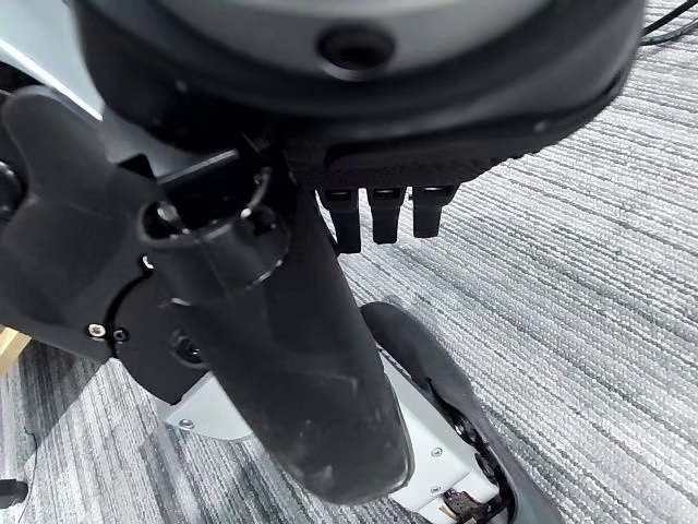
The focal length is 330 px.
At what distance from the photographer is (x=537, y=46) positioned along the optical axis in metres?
0.05

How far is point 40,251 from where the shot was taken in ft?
0.25

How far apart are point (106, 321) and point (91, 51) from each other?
6.2 cm

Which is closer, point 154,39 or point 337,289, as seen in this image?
point 154,39

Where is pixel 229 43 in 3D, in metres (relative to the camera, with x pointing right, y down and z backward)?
(-0.017, -0.032, -0.047)

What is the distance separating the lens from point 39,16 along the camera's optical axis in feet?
0.26

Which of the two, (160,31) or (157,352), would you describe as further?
(157,352)

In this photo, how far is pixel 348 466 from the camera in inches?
3.51

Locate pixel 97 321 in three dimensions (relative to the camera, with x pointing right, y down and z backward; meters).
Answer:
(-0.064, 0.012, -0.085)

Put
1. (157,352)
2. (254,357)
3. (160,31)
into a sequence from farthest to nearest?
(157,352) → (254,357) → (160,31)

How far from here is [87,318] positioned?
0.08 meters

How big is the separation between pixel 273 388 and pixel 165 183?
0.149 ft

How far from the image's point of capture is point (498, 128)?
2.50 inches

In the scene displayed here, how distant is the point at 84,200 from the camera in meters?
0.07

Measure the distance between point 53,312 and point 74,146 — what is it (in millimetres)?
41

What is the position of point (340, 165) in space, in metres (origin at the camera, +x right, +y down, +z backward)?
(-0.001, -0.019, -0.058)

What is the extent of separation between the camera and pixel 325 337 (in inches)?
2.70

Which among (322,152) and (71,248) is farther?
(71,248)

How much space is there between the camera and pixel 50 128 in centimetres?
6.8

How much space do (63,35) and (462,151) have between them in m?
0.10

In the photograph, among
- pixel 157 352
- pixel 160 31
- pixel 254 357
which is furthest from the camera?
pixel 157 352
